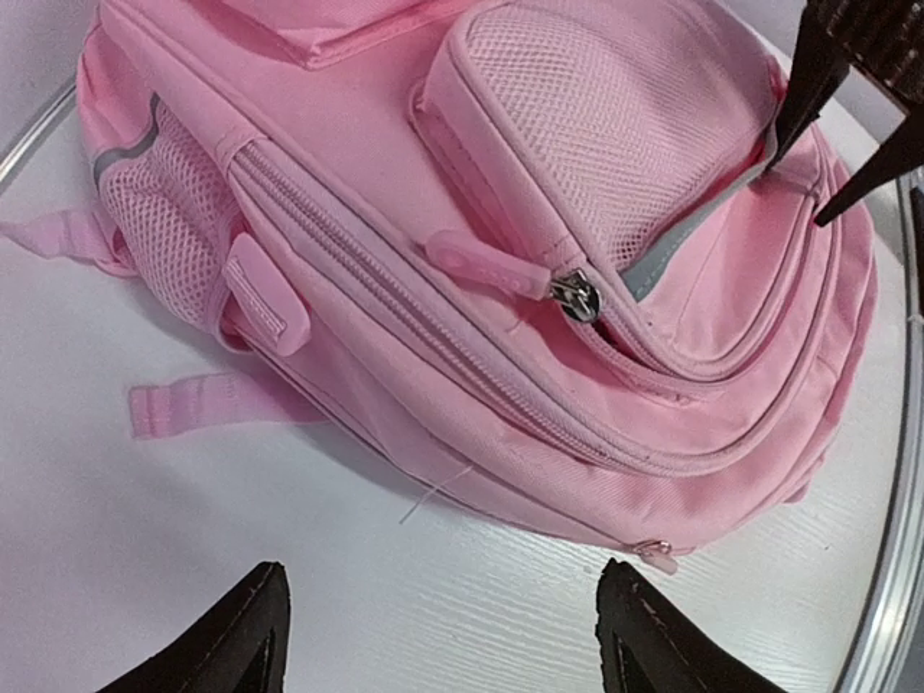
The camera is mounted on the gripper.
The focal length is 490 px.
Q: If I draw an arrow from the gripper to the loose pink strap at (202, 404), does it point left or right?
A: Left
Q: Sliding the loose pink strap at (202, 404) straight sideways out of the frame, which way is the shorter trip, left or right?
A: Left
